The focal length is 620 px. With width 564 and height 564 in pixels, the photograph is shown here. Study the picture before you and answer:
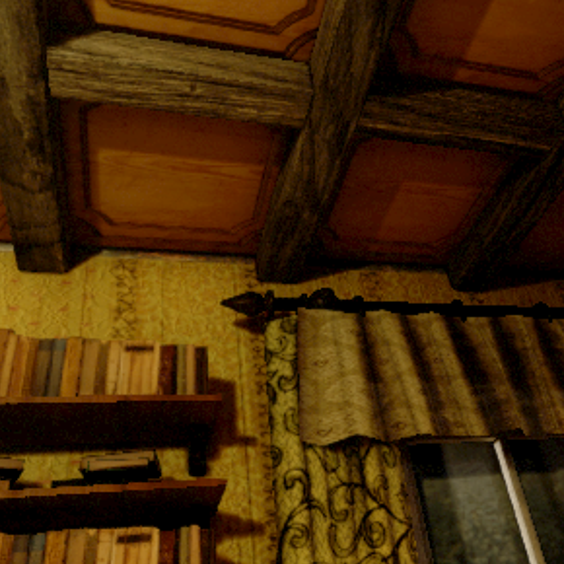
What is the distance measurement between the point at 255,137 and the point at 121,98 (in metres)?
0.45

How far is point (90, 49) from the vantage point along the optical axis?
64.4 inches

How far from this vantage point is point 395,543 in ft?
5.75

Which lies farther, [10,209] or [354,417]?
[10,209]

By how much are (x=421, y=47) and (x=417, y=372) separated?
103cm

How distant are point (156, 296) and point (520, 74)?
1441 millimetres

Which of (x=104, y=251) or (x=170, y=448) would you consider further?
(x=104, y=251)

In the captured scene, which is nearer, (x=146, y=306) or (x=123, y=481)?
(x=123, y=481)

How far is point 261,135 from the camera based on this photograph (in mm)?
2013

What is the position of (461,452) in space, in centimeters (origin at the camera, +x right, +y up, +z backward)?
(67, -63, -223)

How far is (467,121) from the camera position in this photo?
189cm

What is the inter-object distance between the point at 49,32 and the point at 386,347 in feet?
4.40

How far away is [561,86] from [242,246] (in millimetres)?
1264

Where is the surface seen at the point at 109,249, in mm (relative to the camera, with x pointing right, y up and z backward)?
(-623, 115, -2387)

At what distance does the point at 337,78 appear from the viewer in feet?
5.63

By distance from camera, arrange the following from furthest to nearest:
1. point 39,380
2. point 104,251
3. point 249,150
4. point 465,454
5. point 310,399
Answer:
point 104,251, point 465,454, point 249,150, point 310,399, point 39,380

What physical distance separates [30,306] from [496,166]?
170 cm

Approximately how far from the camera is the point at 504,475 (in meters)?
2.20

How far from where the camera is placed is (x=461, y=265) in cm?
256

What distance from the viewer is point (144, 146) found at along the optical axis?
6.61 feet

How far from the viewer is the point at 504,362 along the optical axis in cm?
220

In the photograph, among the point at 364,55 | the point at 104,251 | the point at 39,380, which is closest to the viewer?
the point at 364,55

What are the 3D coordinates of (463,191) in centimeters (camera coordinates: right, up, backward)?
(70, 34, -231)
